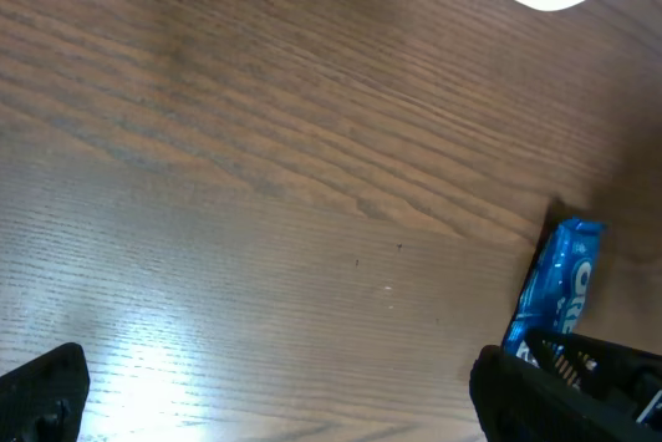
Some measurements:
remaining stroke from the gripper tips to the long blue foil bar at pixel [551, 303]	8 in
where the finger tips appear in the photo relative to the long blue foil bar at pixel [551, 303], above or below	below
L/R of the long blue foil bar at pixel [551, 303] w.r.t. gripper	right
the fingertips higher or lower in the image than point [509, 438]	higher
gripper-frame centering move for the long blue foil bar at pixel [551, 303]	10 in to the right / 6 in down
